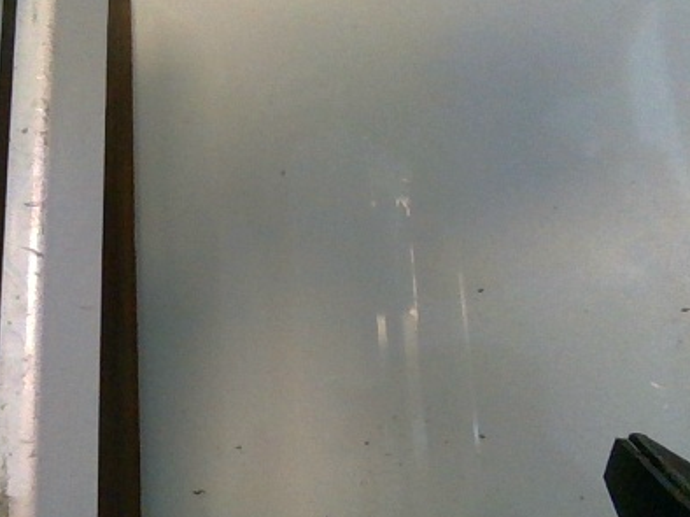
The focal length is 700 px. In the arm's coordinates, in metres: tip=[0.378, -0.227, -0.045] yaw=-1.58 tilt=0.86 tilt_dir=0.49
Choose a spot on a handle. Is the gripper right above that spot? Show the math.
Handle: pixel (51, 307)
Going straight down, the gripper lands at: (490, 463)
Error right in the image ~ -0.020 m
Error up in the image ~ 0.018 m
Image right, in the arm's axes = (cos(yaw), sin(yaw)) = (cos(-1.58), sin(-1.58)) = (-0.009, -1.000)
Image up, in the arm's axes = (-sin(yaw), cos(yaw)) = (1.000, -0.009)
Move = error right * image right + error up * image up = -0.020 * (-0.009, -1.000) + 0.018 * (1.000, -0.009) = (0.018, 0.020) m
Goal = tip + move = (0.378, -0.227) + (0.018, 0.020) = (0.396, -0.207) m
Distance to move = sqrt(0.018**2 + 0.020**2) = 0.027 m
Lined up (within 0.02 m)? 0.027 >= 0.02, so no
